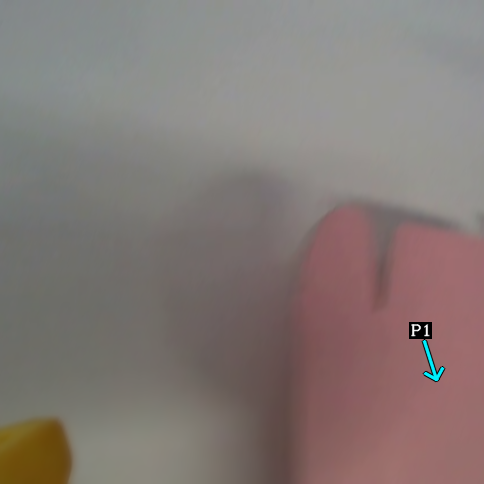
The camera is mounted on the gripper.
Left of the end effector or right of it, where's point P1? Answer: right
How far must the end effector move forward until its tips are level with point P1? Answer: approximately 10.0 centimetres
